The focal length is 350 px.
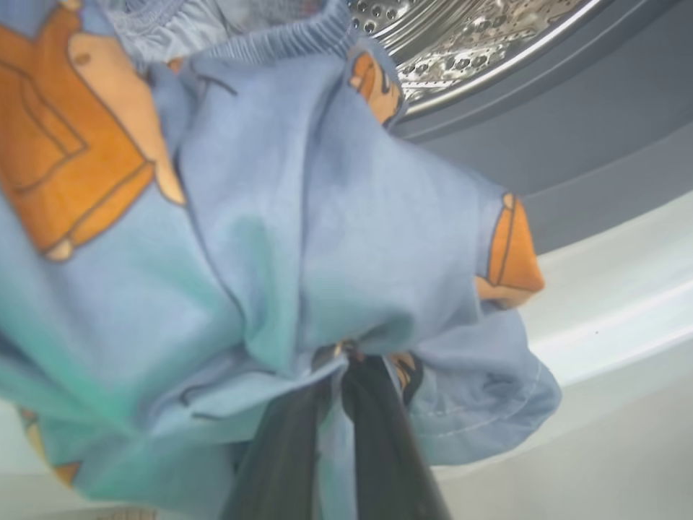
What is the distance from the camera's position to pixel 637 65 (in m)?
0.106

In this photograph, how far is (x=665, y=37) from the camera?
0.329 ft

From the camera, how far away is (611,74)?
0.366ft

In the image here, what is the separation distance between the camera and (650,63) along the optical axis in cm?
10.3
